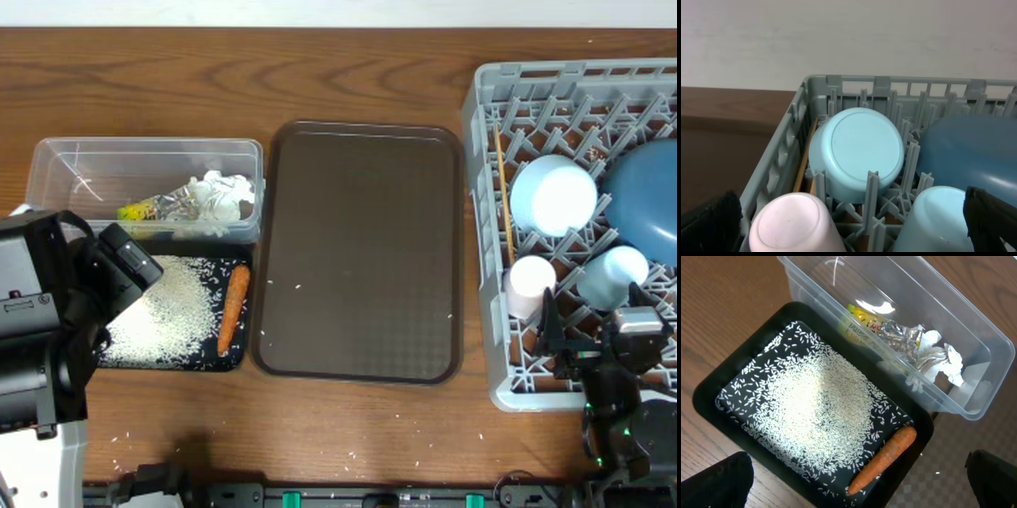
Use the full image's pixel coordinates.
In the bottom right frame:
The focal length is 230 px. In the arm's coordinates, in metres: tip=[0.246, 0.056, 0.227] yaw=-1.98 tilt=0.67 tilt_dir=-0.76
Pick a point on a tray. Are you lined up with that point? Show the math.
Tray: at (710, 392)
Where the gripper would land if lowered vertically: (812, 433)
Gap right in the image ≈ -0.129 m
Gap up in the image ≈ 0.050 m
Image right, in the arm's axes = (cos(yaw), sin(yaw)) = (cos(-1.98), sin(-1.98)) = (-0.398, -0.917)
Image up, in the arm's axes = (-sin(yaw), cos(yaw)) = (0.917, -0.398)
Move = gap right · image right + gap up · image up = -0.129 · (-0.398, -0.917) + 0.050 · (0.917, -0.398) = (0.097, 0.098) m
Target = tip + move = (0.246, 0.056) + (0.097, 0.098) = (0.343, 0.154) m
Length of the move = √(0.097² + 0.098²) = 0.138 m
Lined up (within 0.02 m)? 0.138 ≥ 0.02, so no
